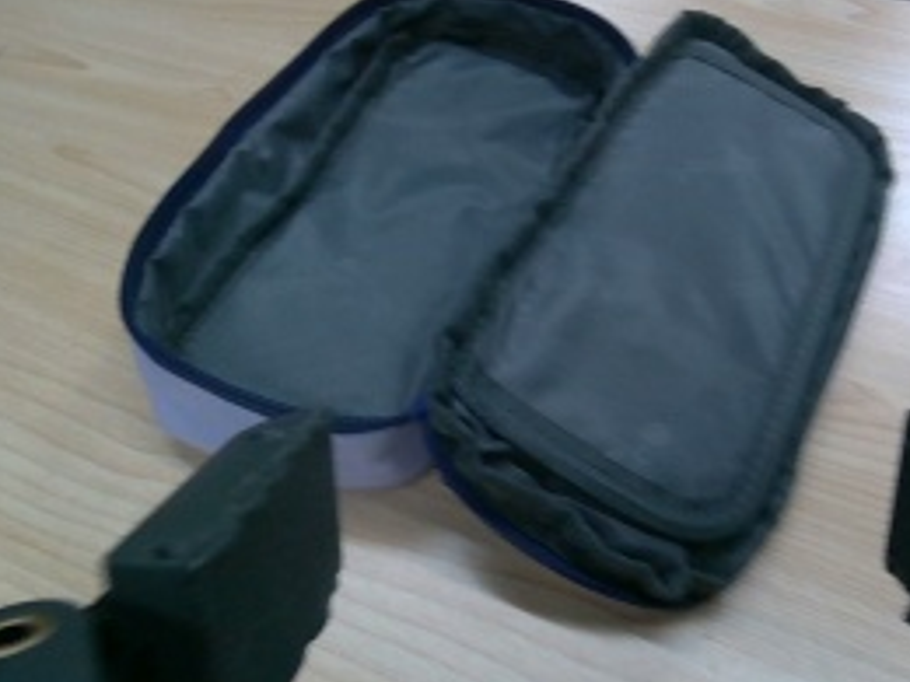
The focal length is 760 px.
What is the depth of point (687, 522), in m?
0.19
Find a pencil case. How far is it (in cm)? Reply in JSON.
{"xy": [509, 239], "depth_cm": 21.3}
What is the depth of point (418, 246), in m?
0.27
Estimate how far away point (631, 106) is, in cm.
25.3
